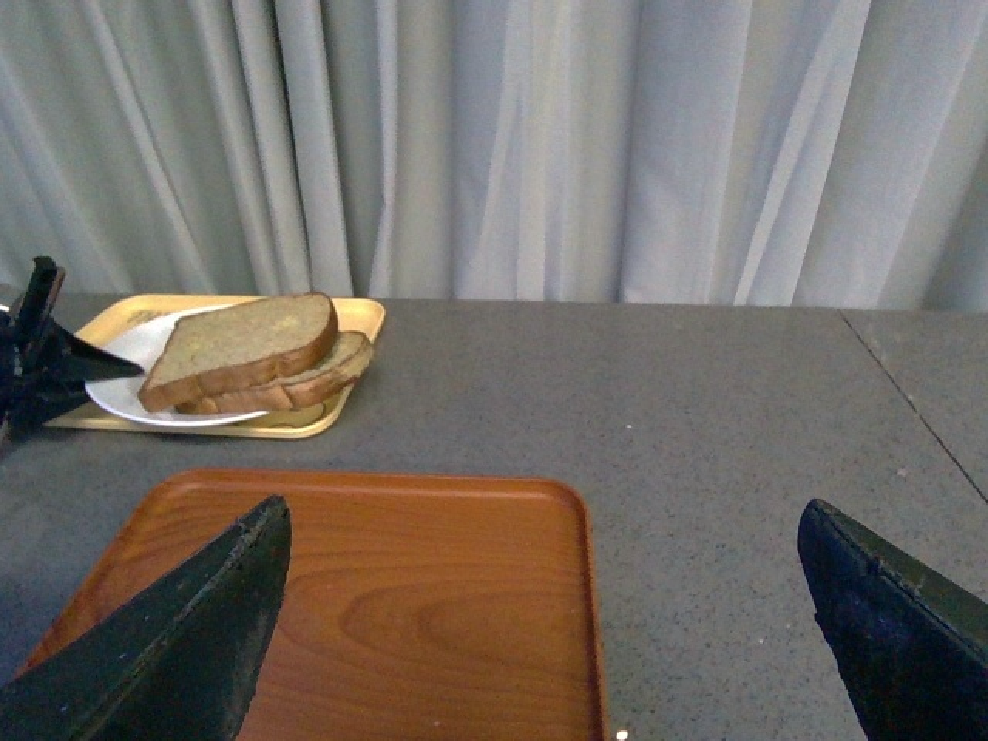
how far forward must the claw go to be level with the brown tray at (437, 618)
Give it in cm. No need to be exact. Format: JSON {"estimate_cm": 16}
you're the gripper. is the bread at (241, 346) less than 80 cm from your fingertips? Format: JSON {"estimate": true}
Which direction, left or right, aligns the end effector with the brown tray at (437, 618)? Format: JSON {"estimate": "left"}
